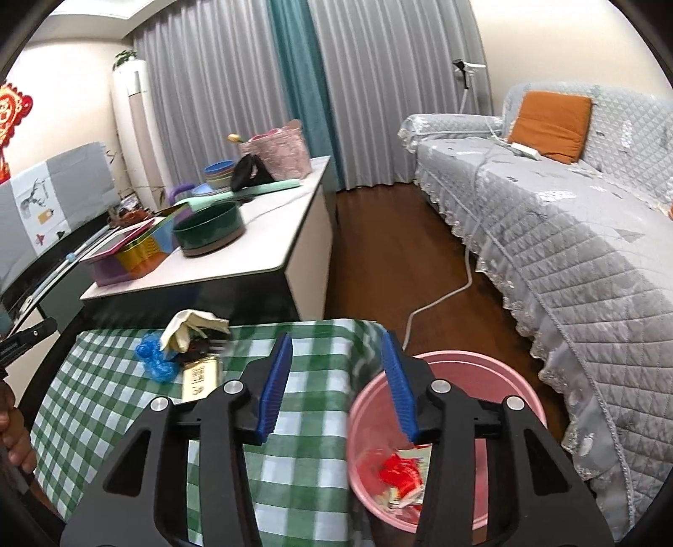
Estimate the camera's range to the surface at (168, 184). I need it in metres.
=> Maybe 1.716 metres.
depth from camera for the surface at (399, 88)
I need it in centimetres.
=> It's 160.8 centimetres away.
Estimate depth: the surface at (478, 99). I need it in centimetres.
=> Roughly 150.8 centimetres.
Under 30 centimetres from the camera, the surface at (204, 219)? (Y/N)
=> N.
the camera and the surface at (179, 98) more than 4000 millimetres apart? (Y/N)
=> N.
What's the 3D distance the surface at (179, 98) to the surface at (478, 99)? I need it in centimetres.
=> 257.6 centimetres or so.
